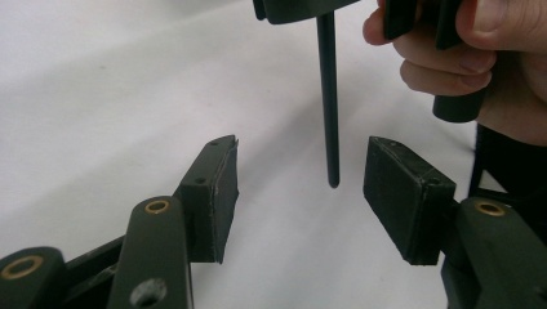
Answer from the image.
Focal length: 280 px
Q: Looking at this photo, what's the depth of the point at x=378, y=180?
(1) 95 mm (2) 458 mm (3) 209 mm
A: 1
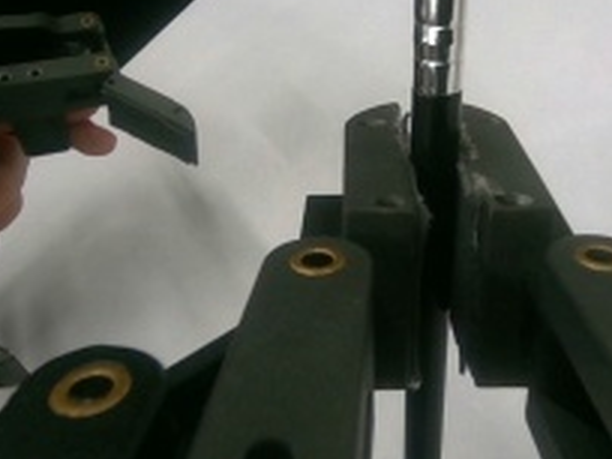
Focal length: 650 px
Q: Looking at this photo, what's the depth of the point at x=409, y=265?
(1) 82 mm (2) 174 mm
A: 1
